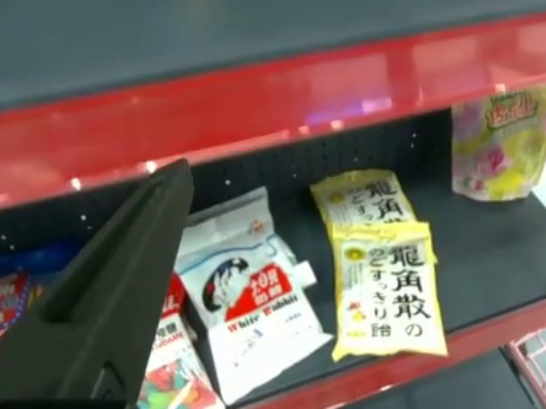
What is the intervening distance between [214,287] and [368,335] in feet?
0.622

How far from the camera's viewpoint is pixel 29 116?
22.9cm

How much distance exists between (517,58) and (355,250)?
40.2 centimetres

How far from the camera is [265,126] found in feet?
0.801

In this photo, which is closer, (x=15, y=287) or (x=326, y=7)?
(x=326, y=7)

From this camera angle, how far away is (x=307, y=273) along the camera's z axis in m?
0.605

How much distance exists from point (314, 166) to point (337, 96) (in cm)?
46.6

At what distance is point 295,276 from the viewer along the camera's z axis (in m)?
0.596

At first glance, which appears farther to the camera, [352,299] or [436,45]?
[352,299]

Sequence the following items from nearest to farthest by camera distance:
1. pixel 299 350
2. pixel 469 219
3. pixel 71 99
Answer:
pixel 71 99 < pixel 299 350 < pixel 469 219

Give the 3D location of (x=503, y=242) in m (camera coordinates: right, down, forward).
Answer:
(0.325, 0.055, 0.633)

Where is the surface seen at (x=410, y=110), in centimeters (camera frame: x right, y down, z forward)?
(7.5, -5.1, 25.2)

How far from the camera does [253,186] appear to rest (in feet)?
2.321

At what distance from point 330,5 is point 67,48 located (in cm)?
13.9

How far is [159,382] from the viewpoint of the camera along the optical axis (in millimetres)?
542

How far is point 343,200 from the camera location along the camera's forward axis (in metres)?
0.690

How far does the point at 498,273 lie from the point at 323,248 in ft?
0.784

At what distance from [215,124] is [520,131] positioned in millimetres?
543

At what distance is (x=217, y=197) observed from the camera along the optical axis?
707 millimetres

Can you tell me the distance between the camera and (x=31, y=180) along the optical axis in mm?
238

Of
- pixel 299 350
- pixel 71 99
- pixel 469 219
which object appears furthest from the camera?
pixel 469 219

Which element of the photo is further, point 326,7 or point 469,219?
point 469,219

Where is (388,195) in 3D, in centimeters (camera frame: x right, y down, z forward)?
(17.2, -1.3, 68.7)
